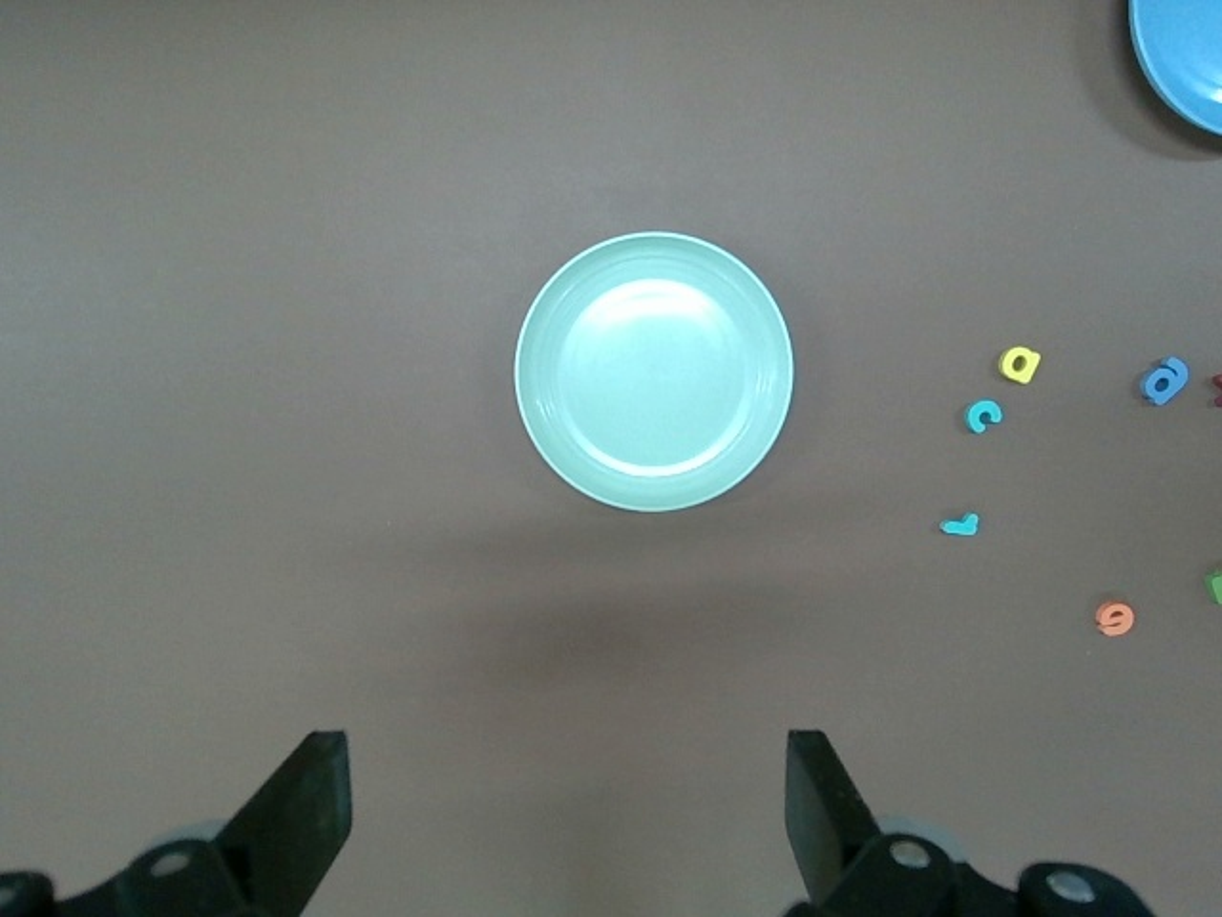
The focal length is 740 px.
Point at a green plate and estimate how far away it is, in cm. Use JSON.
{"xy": [655, 354], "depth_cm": 54.3}
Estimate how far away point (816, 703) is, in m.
0.587
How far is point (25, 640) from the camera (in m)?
0.580
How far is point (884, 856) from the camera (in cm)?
10.4
